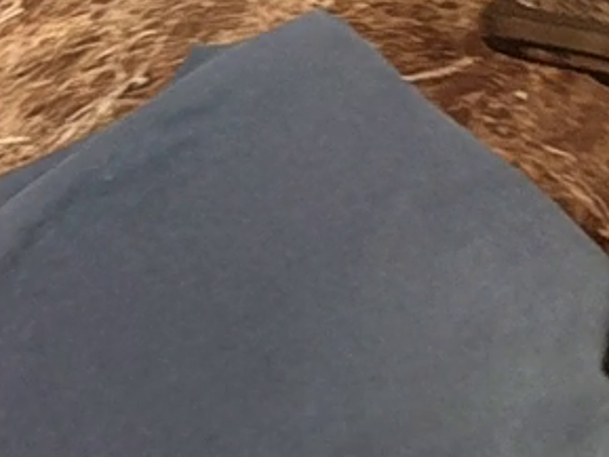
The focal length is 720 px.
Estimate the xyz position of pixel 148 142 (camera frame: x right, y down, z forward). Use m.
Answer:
(-0.056, -0.031, 0.256)

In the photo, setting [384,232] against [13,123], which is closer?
[384,232]

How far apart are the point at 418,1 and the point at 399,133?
0.343ft

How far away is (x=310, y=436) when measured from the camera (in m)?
0.198

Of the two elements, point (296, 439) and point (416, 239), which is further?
point (416, 239)

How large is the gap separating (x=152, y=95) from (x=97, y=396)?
0.449 ft

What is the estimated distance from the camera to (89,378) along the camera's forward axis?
0.215m

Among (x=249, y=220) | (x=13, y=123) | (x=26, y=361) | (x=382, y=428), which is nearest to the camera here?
(x=382, y=428)

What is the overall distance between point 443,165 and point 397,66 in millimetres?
76

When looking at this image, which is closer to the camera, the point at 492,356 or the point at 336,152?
the point at 492,356

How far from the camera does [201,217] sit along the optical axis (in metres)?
0.242

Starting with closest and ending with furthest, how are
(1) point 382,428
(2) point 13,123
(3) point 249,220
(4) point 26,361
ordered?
(1) point 382,428
(4) point 26,361
(3) point 249,220
(2) point 13,123

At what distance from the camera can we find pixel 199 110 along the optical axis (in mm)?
266

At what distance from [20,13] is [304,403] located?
0.803 feet

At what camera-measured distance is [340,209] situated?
0.786 ft

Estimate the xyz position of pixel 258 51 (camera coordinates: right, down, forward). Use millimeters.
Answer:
(-19, -72, 287)

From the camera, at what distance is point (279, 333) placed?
218 millimetres

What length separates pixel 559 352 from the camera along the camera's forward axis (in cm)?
20.4

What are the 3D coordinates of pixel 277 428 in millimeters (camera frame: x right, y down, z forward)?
(-8, 57, 200)

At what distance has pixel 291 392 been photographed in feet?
0.676

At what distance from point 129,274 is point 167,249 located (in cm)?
1.5

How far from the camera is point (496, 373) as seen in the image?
0.664ft

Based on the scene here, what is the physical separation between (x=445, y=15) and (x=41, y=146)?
0.623ft
